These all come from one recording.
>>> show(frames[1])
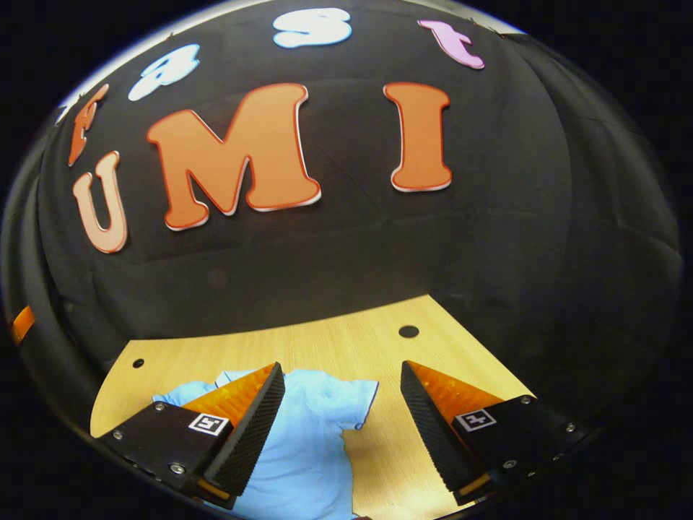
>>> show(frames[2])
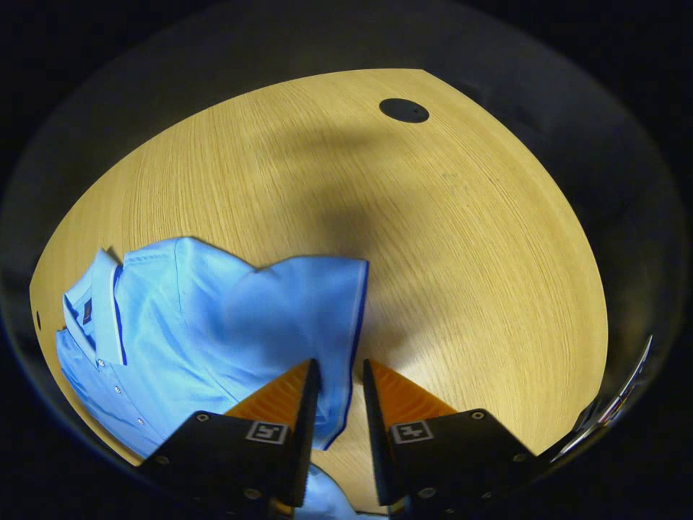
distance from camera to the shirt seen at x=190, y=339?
12.4 cm.

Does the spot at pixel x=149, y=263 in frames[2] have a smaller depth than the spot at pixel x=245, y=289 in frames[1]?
Yes.

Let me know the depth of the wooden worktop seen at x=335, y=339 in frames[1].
53.7 cm.

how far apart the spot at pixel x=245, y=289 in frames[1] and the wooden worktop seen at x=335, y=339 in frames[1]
26.4 cm.

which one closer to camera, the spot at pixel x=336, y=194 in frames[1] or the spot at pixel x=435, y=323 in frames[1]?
The spot at pixel x=336, y=194 in frames[1].

